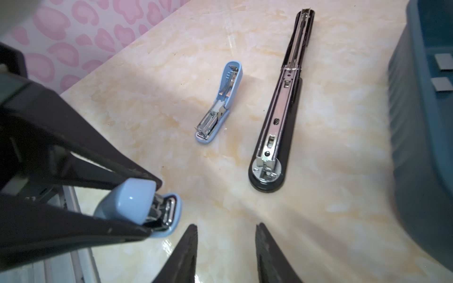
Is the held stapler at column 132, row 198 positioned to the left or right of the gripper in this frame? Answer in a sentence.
To line up with the held stapler at column 132, row 198, the gripper must shift left.
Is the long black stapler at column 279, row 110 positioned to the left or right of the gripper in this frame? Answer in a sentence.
To line up with the long black stapler at column 279, row 110, the gripper must shift right.
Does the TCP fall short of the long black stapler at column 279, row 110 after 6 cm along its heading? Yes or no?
yes
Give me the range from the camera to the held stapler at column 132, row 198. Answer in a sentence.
The estimated depth of the held stapler at column 132, row 198 from the camera is 9 cm.
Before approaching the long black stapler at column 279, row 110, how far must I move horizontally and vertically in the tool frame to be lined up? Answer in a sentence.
It's 6 cm to the right and 4 cm up in the gripper's frame.
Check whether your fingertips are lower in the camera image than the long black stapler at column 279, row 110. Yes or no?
Yes.
